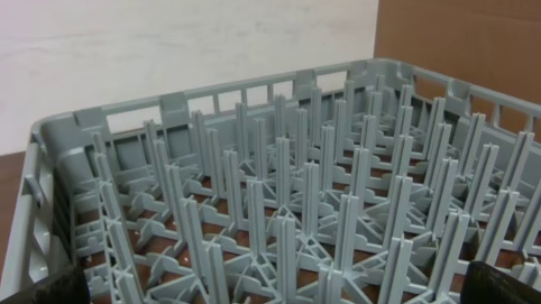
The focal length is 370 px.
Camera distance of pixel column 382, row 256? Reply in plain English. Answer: Measured from the camera, pixel column 382, row 256 is 31.1 cm away.
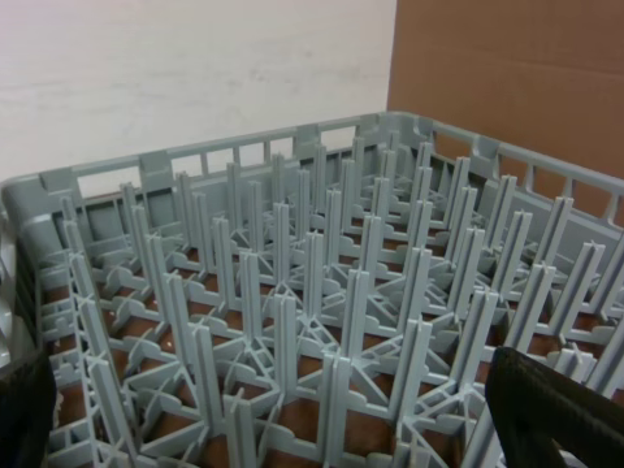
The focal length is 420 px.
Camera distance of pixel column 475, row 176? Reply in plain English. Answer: Measured from the camera, pixel column 475, row 176 is 49.4 cm away.
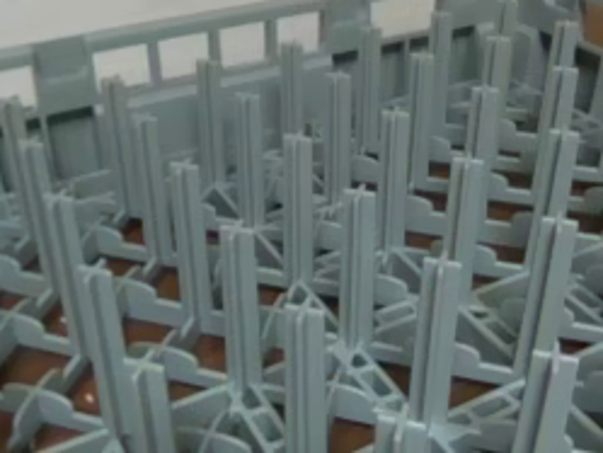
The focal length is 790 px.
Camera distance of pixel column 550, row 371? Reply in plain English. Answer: Measured from the camera, pixel column 550, row 371 is 23.5 cm away.
